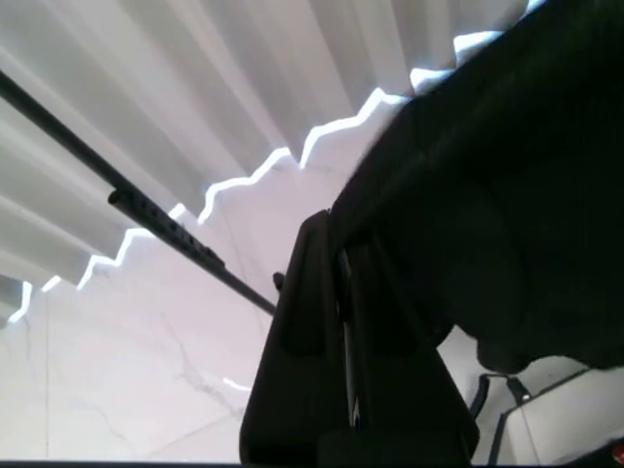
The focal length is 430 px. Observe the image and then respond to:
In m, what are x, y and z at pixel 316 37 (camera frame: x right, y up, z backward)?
(0.013, 0.552, -1.180)

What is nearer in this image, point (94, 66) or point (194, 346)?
point (94, 66)

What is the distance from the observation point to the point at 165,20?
998mm

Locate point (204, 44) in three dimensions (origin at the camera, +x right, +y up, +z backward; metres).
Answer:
(-0.279, 0.493, -1.085)

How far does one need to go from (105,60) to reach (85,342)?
91.3cm

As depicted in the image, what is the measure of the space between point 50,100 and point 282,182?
2.314 ft

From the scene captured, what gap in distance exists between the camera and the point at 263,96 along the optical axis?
1267mm

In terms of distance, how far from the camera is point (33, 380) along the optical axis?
1378mm

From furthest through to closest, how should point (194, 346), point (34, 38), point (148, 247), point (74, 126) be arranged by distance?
point (148, 247) → point (194, 346) → point (74, 126) → point (34, 38)

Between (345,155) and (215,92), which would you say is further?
(345,155)

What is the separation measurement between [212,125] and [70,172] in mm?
441

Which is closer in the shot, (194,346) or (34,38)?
(34,38)

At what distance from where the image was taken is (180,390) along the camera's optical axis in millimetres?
1205

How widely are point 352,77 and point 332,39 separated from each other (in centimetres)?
15.8

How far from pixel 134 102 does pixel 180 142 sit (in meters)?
0.200

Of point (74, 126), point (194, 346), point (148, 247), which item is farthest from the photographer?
point (148, 247)

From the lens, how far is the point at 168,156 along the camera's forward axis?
1315 mm

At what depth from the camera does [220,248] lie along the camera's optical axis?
1386 mm

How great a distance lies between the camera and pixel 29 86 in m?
0.984

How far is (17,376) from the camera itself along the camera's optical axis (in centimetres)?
140.7

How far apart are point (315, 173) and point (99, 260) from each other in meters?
0.849

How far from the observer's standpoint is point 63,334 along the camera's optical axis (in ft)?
4.682

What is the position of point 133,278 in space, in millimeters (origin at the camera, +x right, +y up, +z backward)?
(-620, -156, -1437)
